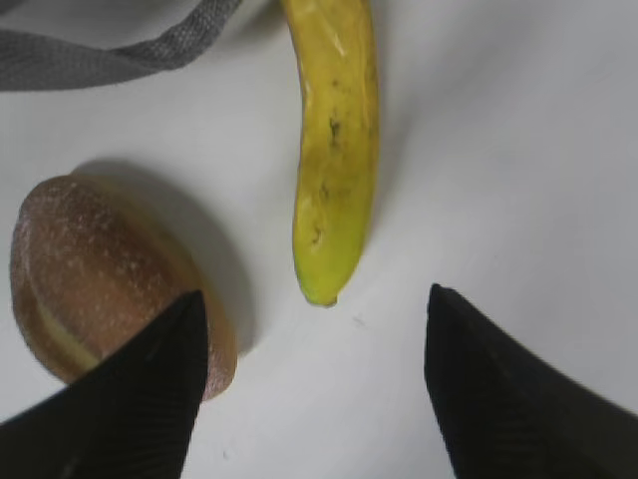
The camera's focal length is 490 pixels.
Prompt: What is the remaining forward travel for the fingers to reach the bread seen at column 91, row 270 in mm? Format: JSON
Response: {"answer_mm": 62}

Prompt: In the left-right direction, how far is the bread seen at column 91, row 270 from the fingers in mm? Format: JSON Positive means right.
Response: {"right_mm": -83}

